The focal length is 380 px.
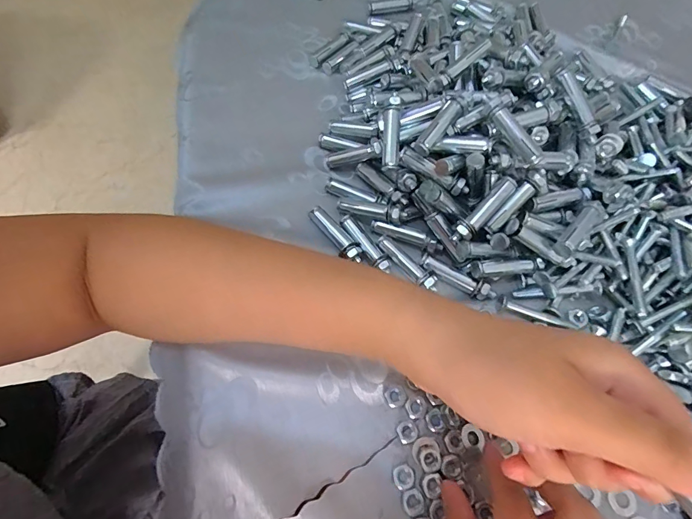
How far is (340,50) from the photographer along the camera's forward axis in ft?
1.159

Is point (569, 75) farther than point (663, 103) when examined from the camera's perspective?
No

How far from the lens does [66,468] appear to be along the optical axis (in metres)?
0.345

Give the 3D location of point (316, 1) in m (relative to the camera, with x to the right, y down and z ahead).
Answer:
(-0.031, -0.267, 0.385)

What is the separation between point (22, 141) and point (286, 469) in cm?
141.4

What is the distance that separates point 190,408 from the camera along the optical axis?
245mm

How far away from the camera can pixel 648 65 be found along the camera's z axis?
37.1 centimetres

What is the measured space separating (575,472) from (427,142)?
0.196m

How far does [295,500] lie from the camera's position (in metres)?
0.222

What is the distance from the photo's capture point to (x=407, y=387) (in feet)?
0.825

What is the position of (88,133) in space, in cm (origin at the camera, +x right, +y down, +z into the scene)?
(-83.3, -40.9, 120.0)

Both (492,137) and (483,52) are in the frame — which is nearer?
(492,137)

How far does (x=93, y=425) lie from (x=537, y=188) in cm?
45.1

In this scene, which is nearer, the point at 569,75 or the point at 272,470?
the point at 272,470

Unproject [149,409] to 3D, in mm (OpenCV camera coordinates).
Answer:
(-200, 152, 385)

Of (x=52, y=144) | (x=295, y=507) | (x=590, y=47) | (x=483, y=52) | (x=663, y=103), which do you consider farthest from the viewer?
(x=52, y=144)

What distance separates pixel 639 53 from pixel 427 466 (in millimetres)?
428

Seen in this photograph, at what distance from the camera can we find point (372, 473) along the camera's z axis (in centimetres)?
23.3

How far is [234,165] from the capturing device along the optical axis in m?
0.308

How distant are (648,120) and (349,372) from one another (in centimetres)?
34.0

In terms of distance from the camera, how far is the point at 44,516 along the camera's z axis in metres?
0.249

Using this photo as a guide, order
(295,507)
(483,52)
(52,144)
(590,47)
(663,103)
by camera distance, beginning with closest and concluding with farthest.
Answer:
(295,507), (483,52), (663,103), (590,47), (52,144)

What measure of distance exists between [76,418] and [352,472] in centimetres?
31.4
